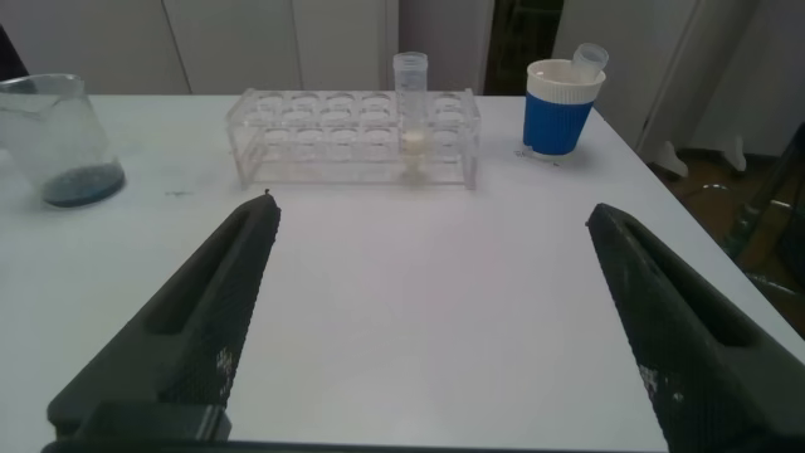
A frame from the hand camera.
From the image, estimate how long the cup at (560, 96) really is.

roughly 4.1 inches

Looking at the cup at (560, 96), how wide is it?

roughly 2.5 inches

